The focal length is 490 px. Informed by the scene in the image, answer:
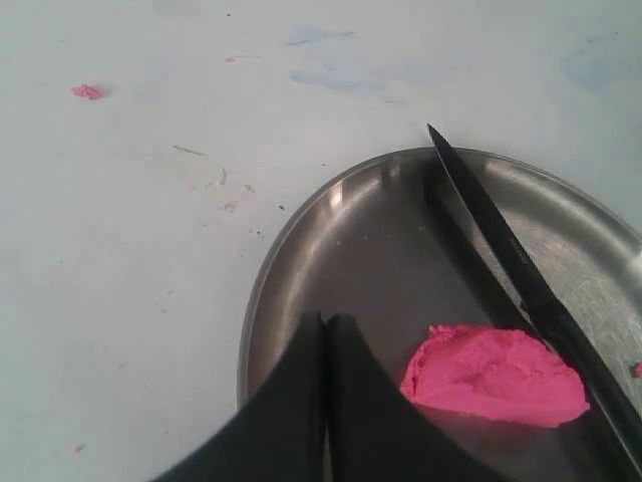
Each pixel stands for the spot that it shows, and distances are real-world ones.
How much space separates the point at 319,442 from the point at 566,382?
175 mm

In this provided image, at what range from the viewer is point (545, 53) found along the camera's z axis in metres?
0.395

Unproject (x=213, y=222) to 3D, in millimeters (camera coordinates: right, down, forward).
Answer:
(-52, 2, 239)

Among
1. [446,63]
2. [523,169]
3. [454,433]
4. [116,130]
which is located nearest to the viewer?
[454,433]

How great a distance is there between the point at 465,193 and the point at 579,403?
4.52 inches

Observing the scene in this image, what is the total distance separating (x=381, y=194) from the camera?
0.268m

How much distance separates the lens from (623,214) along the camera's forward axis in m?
0.320

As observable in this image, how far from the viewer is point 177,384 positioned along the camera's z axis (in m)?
0.198

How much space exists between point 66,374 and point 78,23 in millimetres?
195

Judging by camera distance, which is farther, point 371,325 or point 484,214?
point 484,214

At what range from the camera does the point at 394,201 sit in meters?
0.270

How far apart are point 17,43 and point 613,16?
0.480 meters

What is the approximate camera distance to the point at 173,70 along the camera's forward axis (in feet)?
0.922

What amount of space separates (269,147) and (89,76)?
10.1 cm

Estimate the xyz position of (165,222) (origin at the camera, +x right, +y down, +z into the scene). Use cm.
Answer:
(-7.3, 0.2, 23.2)

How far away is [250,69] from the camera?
0.298m

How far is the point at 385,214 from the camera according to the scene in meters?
0.265

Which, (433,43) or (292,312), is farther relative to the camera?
(433,43)

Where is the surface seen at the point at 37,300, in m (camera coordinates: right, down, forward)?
(-0.113, 0.033, 0.200)

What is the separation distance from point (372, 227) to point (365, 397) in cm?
18.2

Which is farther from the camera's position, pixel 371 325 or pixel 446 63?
pixel 446 63

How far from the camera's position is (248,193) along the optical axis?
0.252 m

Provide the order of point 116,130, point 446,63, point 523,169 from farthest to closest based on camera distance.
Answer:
point 446,63 → point 523,169 → point 116,130
